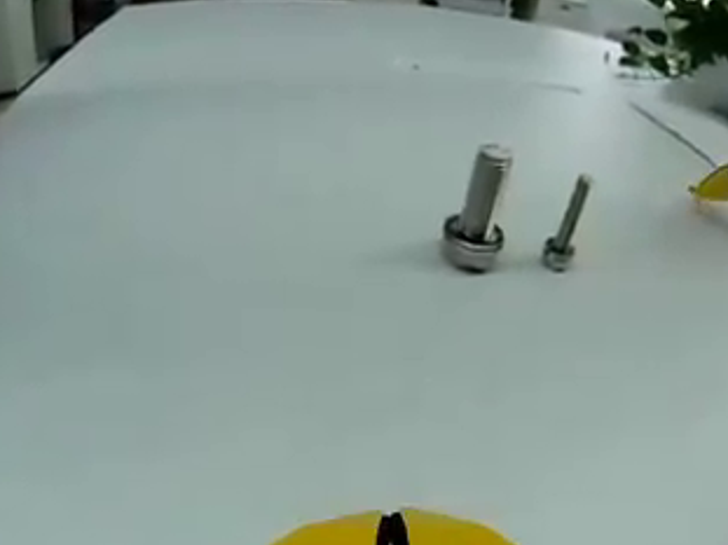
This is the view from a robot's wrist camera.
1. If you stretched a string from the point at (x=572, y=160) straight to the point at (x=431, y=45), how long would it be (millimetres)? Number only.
387
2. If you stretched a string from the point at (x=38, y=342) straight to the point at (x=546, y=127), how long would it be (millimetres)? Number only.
485
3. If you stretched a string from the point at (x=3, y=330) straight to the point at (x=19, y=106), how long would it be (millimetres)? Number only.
380
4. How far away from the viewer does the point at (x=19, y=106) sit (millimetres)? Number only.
440
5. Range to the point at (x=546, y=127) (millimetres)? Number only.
483
